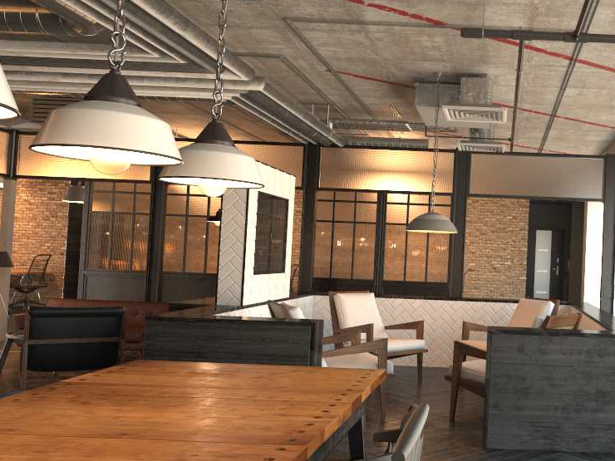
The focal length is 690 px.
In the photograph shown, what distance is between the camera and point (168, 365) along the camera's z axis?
336cm

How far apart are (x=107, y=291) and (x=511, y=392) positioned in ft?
25.6

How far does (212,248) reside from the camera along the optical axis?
427 inches

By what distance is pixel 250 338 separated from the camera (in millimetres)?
5108

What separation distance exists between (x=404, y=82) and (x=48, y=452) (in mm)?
5806

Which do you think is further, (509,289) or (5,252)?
(509,289)

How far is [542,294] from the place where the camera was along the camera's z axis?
1541 cm

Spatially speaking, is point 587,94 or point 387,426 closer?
point 387,426

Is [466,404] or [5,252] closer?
[466,404]

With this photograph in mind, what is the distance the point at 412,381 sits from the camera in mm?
7199

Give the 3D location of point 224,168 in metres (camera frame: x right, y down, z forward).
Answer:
(-0.27, -0.22, 2.58)

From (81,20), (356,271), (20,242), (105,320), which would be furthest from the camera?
(20,242)

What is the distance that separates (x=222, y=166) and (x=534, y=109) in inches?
238

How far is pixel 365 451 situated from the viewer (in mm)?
2966

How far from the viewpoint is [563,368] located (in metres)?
4.51

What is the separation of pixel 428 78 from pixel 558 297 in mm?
10059

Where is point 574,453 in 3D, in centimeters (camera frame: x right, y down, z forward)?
(178, 154, 442)

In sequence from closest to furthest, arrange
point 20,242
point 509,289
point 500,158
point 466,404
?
point 466,404 < point 500,158 < point 509,289 < point 20,242

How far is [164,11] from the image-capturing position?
4.60 metres

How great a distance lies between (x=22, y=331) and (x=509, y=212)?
8.47m

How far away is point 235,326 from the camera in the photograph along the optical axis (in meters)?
5.14

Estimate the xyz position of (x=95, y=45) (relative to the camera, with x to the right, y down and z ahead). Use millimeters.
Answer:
(-1489, -1366, 5765)

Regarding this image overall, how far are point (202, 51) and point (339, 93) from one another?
2.67 meters
